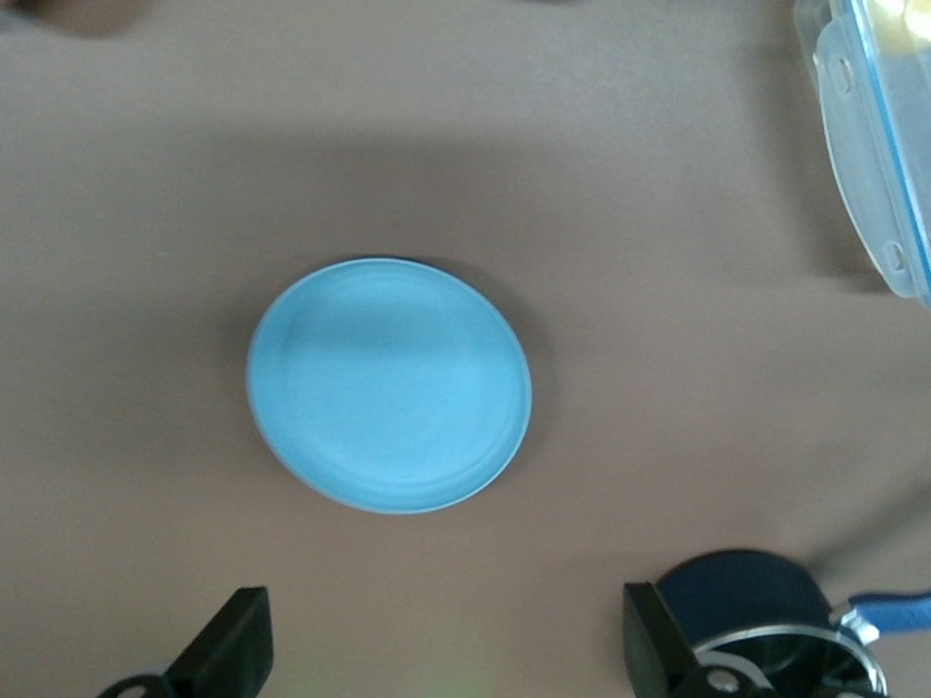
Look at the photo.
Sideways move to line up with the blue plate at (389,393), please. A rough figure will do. left by 0.06m
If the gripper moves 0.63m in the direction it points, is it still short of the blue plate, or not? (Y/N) N
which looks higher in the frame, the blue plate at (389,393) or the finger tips the blue plate at (389,393)
